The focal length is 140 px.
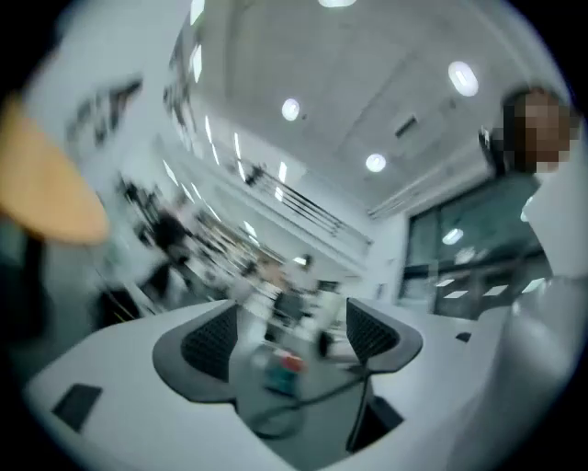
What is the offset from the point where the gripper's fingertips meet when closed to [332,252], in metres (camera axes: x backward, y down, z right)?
(-3.957, 0.572, 1.191)

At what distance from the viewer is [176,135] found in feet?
11.430

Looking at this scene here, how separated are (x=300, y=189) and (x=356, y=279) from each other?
3299 millimetres

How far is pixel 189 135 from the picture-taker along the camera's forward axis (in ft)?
11.626

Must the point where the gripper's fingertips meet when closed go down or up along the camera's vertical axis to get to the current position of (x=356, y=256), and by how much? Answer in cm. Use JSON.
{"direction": "down", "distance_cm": 69.9}

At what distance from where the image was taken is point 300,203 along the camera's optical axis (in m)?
4.221

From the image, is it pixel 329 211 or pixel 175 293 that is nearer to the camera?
pixel 175 293

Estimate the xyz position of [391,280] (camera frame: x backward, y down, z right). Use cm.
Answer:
(-295.7, 121.9, 250.5)

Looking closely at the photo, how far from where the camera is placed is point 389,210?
4.158m

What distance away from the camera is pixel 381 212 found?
4.421 m

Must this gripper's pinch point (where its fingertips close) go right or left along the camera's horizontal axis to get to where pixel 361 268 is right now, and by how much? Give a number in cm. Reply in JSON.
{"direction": "right", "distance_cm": 215.1}

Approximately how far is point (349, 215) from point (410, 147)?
8.978 feet

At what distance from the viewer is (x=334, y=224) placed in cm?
431.3

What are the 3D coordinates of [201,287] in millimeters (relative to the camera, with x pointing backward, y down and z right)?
(-2144, 1004, -1632)

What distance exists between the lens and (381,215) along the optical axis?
4541mm

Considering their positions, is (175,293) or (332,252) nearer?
(175,293)

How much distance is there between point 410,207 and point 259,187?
4.480 m

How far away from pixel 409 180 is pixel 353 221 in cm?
220.8

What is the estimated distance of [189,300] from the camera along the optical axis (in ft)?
5.087

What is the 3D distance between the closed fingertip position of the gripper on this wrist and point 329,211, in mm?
4514

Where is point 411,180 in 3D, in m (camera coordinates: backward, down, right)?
(-3.261, -1.526, 3.546)

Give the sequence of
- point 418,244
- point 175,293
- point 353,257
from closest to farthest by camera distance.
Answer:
point 175,293 < point 418,244 < point 353,257

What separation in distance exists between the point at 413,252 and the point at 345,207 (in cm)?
253.9

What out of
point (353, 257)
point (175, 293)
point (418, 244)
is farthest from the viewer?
point (353, 257)

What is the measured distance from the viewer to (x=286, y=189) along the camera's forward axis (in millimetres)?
4260

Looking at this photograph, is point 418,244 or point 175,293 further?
point 418,244

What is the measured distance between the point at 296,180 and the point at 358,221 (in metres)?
2.568
